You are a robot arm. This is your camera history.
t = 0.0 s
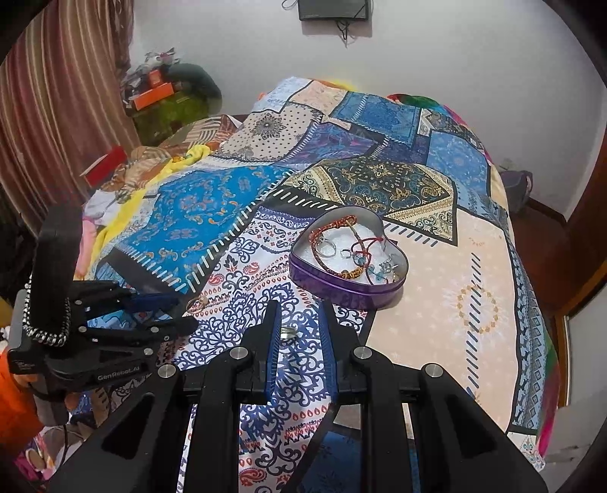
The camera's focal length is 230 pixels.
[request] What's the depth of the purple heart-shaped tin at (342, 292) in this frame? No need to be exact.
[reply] Roughly 0.18 m
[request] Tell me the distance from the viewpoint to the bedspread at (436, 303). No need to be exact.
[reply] Roughly 0.19 m
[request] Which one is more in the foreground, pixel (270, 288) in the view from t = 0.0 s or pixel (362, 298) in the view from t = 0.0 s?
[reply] Pixel (362, 298) in the view from t = 0.0 s
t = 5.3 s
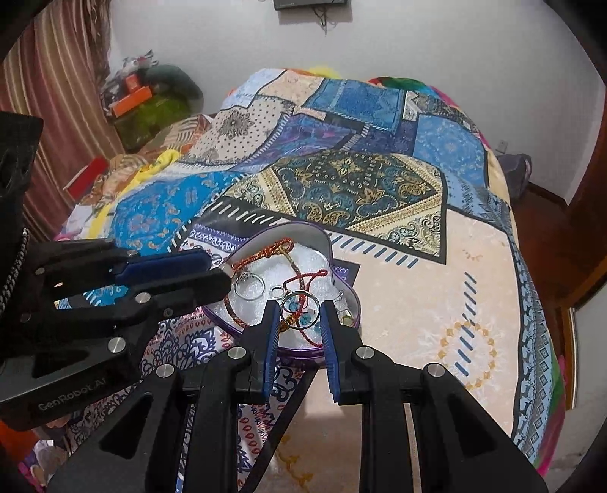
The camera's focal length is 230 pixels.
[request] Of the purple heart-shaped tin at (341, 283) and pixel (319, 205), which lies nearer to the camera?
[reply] The purple heart-shaped tin at (341, 283)
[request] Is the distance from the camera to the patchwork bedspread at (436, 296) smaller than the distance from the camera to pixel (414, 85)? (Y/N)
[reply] Y
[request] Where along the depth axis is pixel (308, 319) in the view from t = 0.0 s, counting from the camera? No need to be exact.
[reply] Roughly 0.18 m
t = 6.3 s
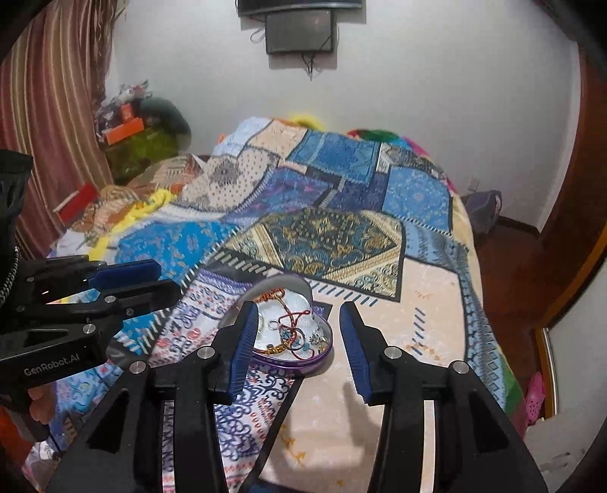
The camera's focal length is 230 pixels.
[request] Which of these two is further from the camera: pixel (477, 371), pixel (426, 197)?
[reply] Pixel (426, 197)
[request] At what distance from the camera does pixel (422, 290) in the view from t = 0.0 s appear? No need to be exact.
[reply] Roughly 0.20 m
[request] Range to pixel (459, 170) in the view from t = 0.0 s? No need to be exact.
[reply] Roughly 0.48 m
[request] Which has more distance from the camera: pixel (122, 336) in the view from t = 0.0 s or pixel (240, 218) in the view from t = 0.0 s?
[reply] Pixel (240, 218) in the view from t = 0.0 s
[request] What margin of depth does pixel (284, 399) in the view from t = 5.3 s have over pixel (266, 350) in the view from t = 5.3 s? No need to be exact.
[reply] Roughly 0.03 m
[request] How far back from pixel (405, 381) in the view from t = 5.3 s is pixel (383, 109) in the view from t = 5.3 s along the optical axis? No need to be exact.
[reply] Roughly 0.46 m
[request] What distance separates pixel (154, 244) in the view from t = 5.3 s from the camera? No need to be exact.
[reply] Roughly 0.24 m
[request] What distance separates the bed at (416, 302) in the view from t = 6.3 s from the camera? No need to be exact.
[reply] Roughly 0.25 m
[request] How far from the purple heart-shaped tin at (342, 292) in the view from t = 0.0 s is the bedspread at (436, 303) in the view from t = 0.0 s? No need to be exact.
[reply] Roughly 0.10 m
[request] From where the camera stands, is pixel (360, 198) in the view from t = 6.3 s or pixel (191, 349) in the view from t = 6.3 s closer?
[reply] Pixel (191, 349) in the view from t = 6.3 s
